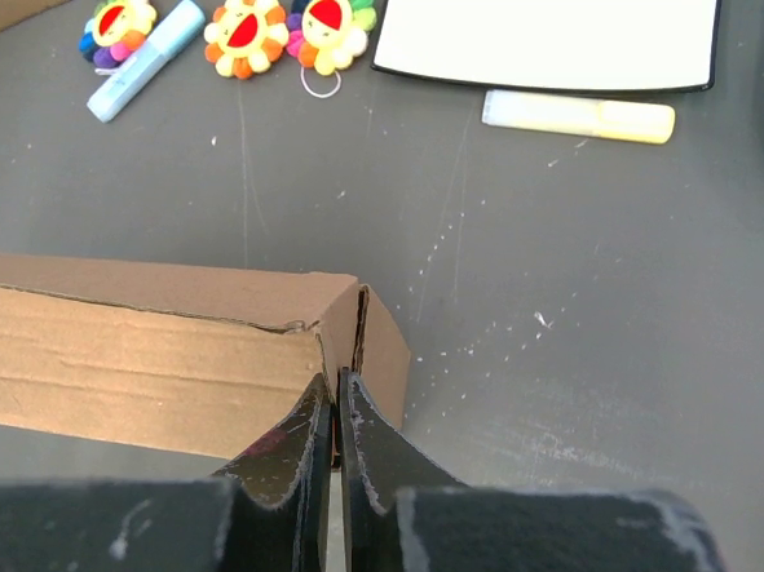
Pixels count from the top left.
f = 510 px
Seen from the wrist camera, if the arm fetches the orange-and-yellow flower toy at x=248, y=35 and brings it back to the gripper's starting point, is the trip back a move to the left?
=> no
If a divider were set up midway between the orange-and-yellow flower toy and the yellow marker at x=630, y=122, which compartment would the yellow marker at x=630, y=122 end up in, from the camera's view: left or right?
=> right
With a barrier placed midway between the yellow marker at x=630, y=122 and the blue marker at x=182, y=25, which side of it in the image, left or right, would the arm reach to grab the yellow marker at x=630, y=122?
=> right
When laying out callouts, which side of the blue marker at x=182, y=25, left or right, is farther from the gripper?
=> left
